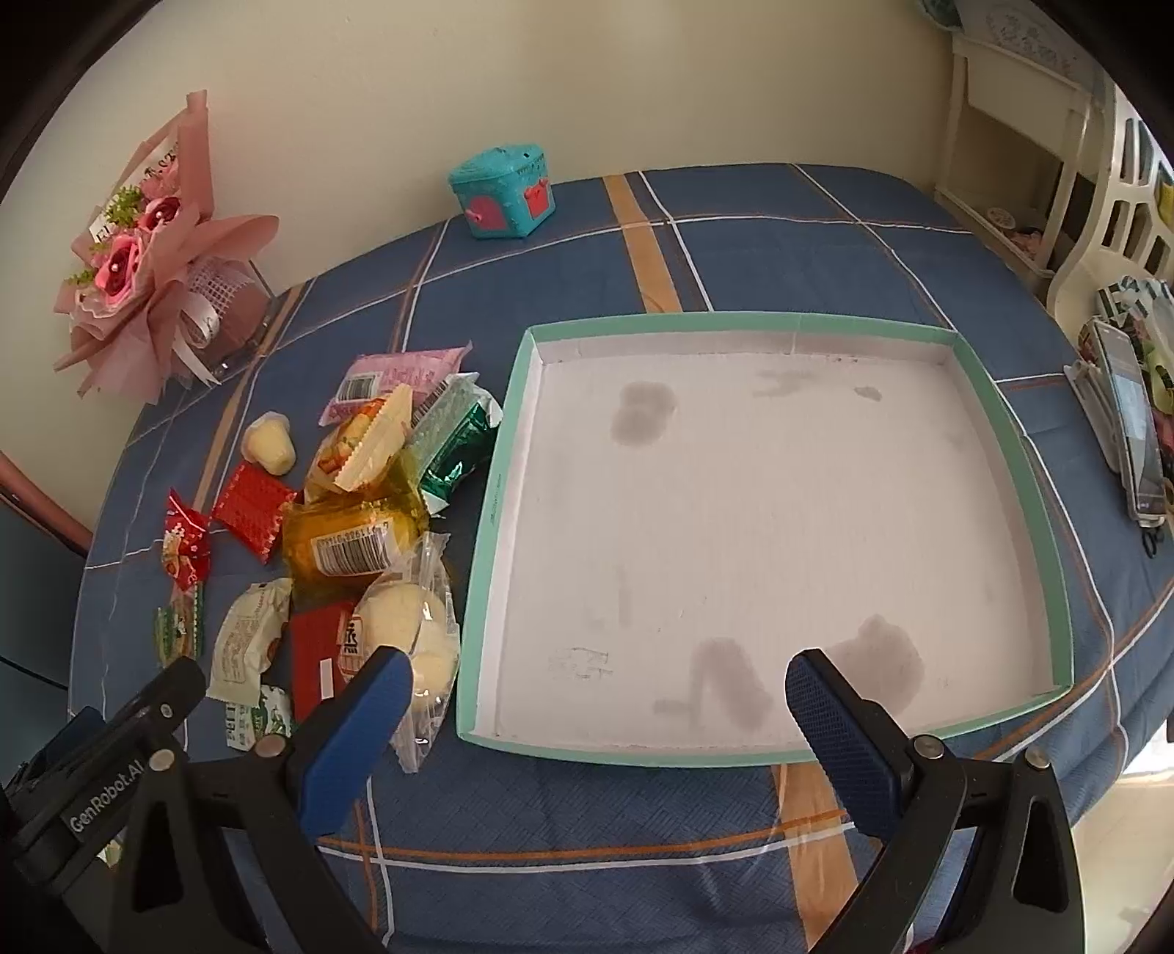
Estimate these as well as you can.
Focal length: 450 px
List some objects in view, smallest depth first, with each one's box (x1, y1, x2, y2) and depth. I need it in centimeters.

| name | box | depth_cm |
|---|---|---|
| wrapped white bun | [355, 582, 449, 658] | 16.4 |
| white snack packet | [338, 532, 460, 773] | 16.7 |
| green snack packet | [225, 685, 294, 751] | 17.8 |
| red snack packet | [288, 601, 354, 724] | 19.7 |
| yellow snack package | [282, 456, 429, 602] | 19.8 |
| yellow snack package | [304, 398, 384, 503] | 20.4 |
| white snack packet | [206, 578, 292, 707] | 20.9 |
| green snack packet | [404, 373, 502, 515] | 21.6 |
| yellow snack package | [334, 384, 412, 492] | 21.7 |
| shallow white box | [458, 313, 1072, 766] | 21.9 |
| pink snack packet | [319, 342, 473, 426] | 26.6 |
| red snack packet | [211, 461, 299, 563] | 27.2 |
| wrapped white bun | [241, 412, 296, 476] | 27.3 |
| teal box | [448, 144, 555, 238] | 32.9 |

